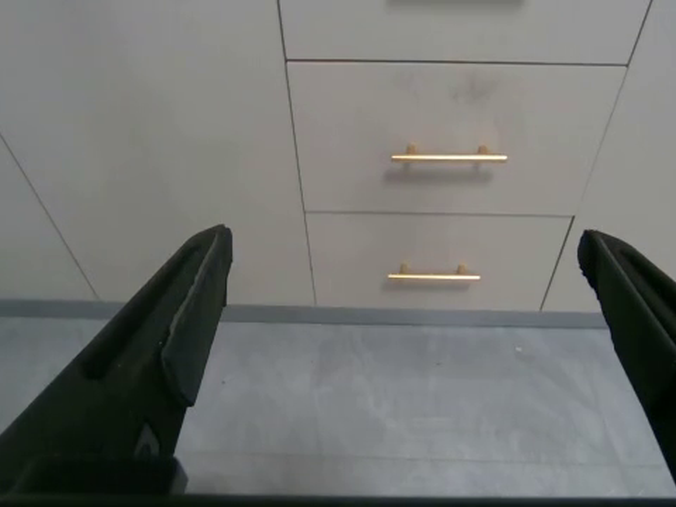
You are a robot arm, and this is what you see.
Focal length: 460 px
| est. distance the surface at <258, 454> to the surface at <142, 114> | 52.5 cm |
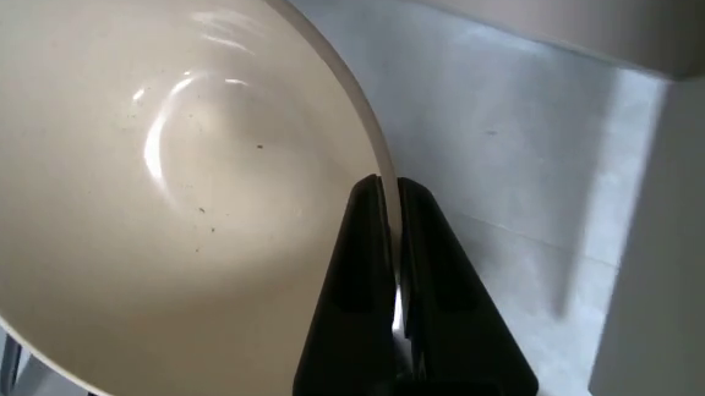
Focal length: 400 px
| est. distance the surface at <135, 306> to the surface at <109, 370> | 2.5 cm |
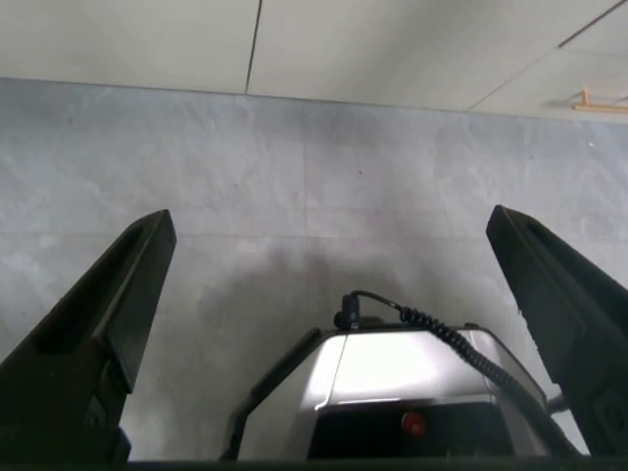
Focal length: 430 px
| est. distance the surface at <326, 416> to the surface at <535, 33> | 56.8 cm |
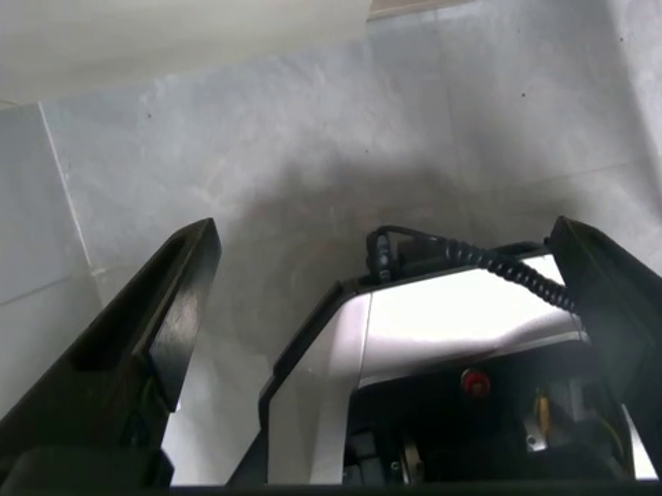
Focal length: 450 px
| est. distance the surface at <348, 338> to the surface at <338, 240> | 25.4 cm |
